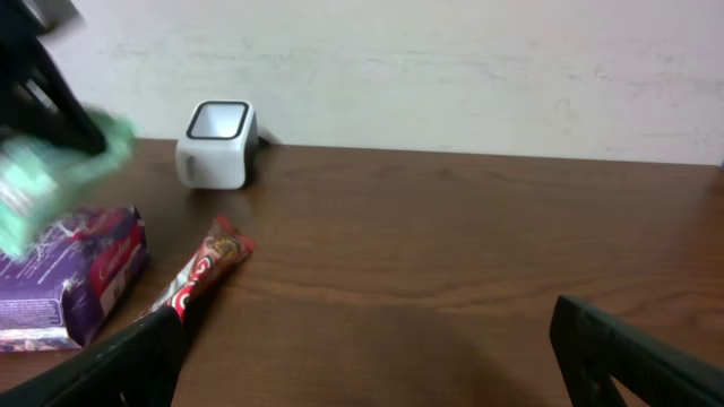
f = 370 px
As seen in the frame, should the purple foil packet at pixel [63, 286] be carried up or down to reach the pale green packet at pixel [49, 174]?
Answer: Up.
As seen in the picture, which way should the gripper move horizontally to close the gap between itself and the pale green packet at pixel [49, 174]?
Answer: Left.
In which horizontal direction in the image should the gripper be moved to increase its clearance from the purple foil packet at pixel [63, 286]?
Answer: Right.
